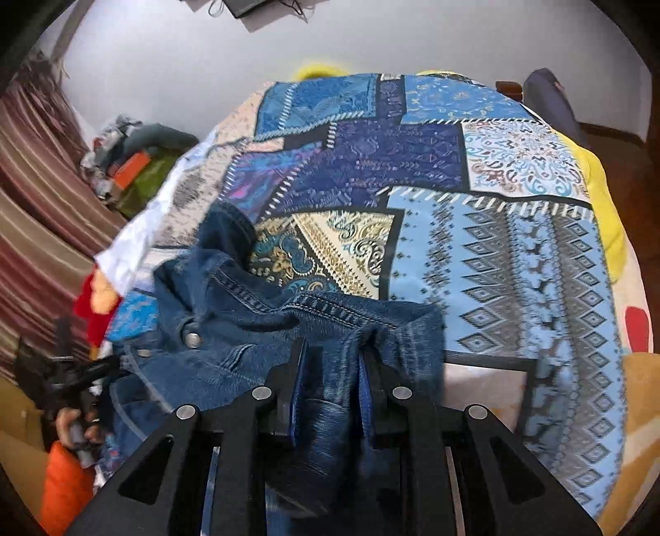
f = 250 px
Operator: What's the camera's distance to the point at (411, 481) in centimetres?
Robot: 4.3 centimeters
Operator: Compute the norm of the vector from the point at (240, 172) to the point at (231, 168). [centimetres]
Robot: 3.1 centimeters
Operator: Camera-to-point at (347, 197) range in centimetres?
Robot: 21.2 centimeters
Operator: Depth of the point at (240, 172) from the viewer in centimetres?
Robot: 42.7 centimeters
